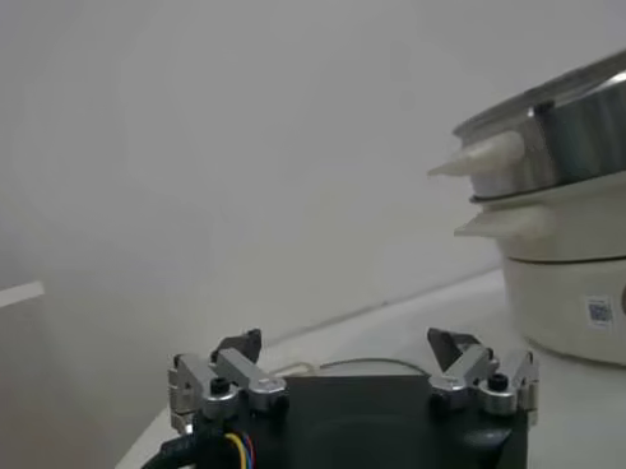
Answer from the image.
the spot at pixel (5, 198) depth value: 28.4 inches
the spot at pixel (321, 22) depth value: 26.9 inches
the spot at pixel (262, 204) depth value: 28.0 inches
